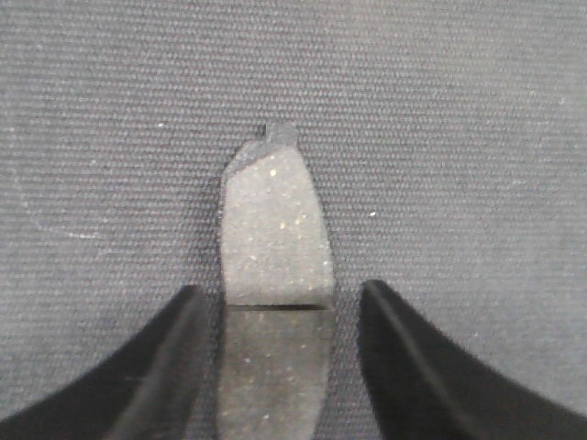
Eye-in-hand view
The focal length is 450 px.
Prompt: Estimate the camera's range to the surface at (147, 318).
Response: It's about 144 mm away.

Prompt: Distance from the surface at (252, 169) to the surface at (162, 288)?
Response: Best guess: 48 mm.

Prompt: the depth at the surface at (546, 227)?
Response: That's 159 mm.

